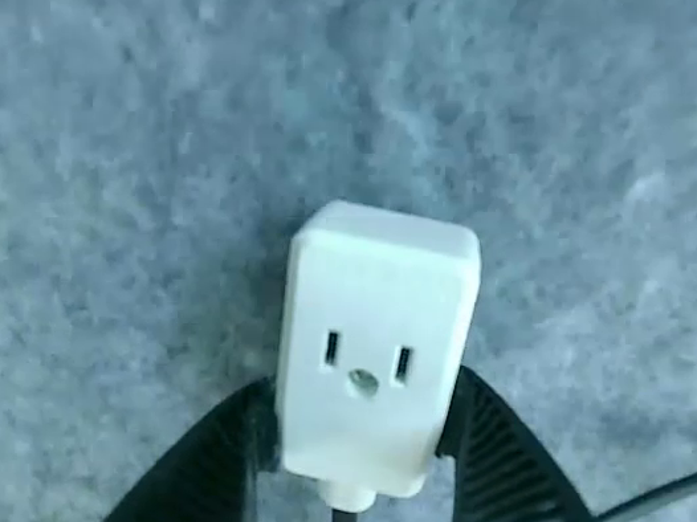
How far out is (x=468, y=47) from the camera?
105mm

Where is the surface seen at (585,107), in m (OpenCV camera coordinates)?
(0.043, -0.028, 0.107)

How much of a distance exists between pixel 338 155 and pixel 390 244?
25mm

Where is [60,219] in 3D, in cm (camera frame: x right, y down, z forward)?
(-5.3, -0.8, 11.5)

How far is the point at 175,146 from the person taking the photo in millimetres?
111

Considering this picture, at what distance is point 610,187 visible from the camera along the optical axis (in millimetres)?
110

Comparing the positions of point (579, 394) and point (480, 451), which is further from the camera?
point (579, 394)

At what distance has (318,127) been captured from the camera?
0.359 feet

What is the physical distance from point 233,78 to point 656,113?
0.08 meters

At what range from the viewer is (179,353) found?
0.12 meters

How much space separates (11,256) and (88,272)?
14 mm

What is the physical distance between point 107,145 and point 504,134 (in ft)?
0.23

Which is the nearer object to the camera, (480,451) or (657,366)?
(480,451)

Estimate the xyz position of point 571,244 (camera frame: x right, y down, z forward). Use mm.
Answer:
(43, -3, 113)

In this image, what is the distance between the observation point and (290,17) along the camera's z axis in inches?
4.14

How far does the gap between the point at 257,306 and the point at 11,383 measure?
0.172 feet

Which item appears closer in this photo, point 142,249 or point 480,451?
point 480,451

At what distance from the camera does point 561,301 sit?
11.6 cm

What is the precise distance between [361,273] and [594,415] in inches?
2.56

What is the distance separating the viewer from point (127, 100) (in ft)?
0.36

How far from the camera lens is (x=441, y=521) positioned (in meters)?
0.13
